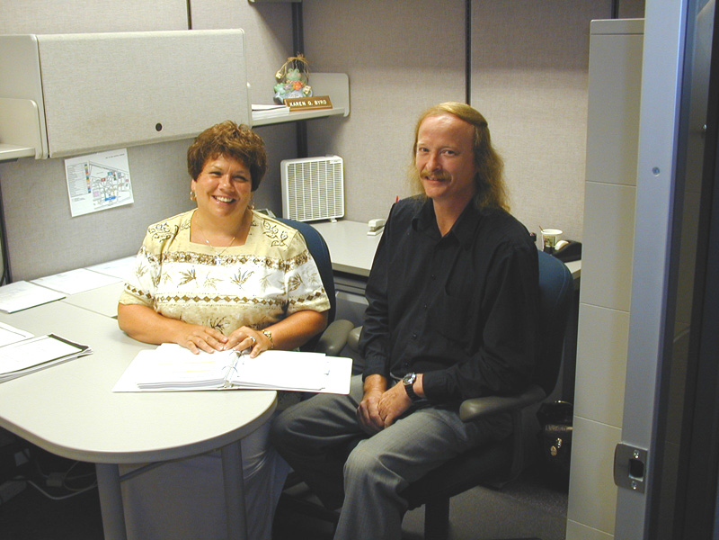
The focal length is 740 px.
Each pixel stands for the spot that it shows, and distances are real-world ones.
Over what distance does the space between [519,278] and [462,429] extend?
36 centimetres

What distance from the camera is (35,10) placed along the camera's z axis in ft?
7.02

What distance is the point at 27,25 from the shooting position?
2127 mm

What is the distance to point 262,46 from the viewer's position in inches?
112

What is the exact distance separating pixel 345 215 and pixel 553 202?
3.05 ft

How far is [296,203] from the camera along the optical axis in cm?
292

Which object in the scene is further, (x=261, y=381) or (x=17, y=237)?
(x=17, y=237)

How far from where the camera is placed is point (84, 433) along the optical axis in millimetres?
1356

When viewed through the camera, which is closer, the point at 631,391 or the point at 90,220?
the point at 631,391

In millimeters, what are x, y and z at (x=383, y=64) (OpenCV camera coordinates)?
(90, -772, 2793)

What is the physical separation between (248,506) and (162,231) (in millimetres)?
713

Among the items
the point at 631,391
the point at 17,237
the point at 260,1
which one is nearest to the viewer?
the point at 631,391

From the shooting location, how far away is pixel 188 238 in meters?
1.88

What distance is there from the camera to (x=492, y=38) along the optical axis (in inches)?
97.1

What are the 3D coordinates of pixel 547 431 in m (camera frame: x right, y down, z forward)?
(0.56, 0.48, 2.21)

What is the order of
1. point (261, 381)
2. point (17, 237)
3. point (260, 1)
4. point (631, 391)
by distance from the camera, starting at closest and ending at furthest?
point (631, 391)
point (261, 381)
point (17, 237)
point (260, 1)

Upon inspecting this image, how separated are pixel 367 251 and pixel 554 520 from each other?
1.04 m

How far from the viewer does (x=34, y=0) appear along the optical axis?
6.99 feet

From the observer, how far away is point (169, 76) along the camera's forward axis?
2213 mm

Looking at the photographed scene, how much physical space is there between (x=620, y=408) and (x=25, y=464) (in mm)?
1868

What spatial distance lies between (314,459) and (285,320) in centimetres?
34

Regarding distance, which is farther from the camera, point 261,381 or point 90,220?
point 90,220

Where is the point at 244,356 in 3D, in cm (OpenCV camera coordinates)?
(-26, 20, 168)
